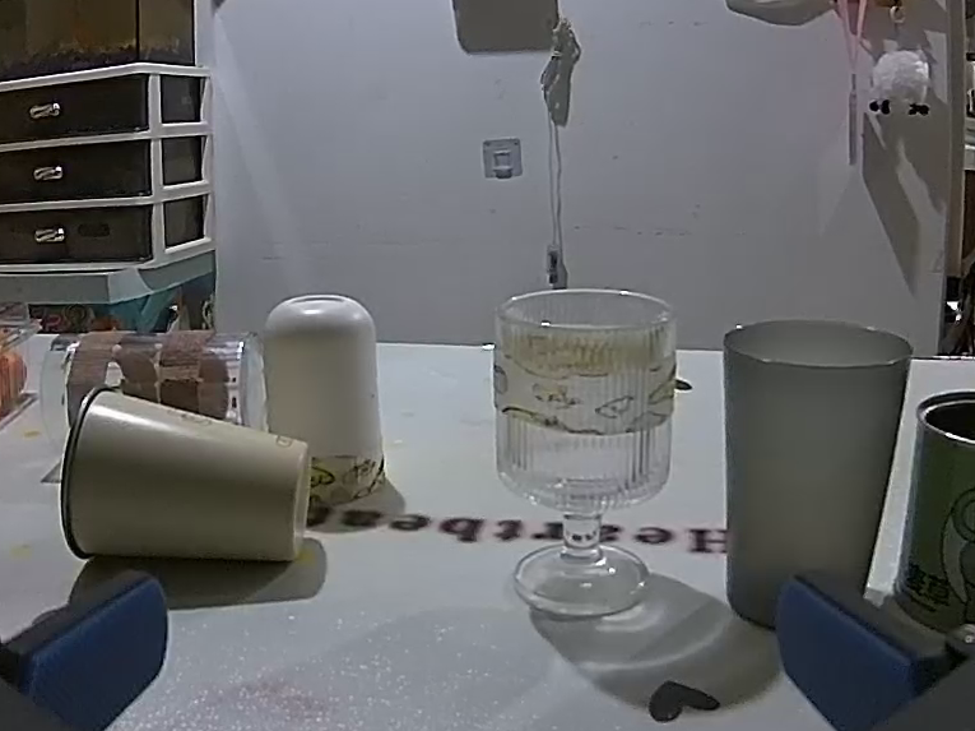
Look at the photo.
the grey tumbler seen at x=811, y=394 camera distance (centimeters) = 32.7
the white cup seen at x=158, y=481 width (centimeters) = 6.5
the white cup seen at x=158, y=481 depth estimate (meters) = 0.392
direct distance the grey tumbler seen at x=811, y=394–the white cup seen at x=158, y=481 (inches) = 10.6
